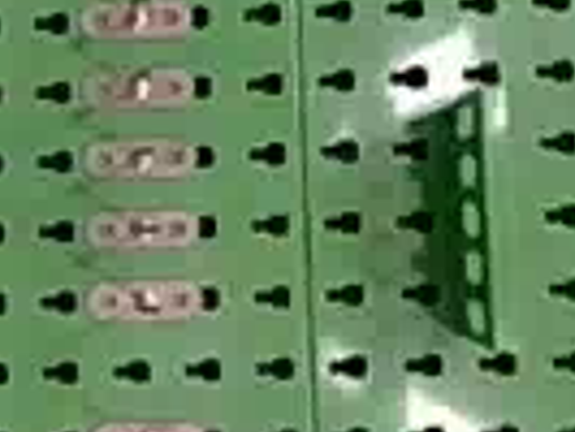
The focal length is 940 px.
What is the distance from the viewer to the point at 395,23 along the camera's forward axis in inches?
27.02

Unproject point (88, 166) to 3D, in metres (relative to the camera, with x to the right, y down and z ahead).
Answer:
(-0.141, -0.035, 0.652)

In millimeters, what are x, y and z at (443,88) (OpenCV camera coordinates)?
(104, -90, 693)

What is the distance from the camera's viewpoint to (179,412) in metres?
0.663

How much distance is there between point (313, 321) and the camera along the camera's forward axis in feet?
2.222

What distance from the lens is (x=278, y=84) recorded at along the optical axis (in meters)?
0.699

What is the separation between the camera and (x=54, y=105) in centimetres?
64.9

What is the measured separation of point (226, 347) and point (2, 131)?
0.222 m

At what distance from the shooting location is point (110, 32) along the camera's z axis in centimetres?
65.6

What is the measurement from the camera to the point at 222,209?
0.668m

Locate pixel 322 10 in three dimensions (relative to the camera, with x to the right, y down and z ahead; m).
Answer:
(0.022, -0.151, 0.704)

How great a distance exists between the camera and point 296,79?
0.676m

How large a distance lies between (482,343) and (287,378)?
0.138 metres

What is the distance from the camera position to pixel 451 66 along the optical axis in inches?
27.31
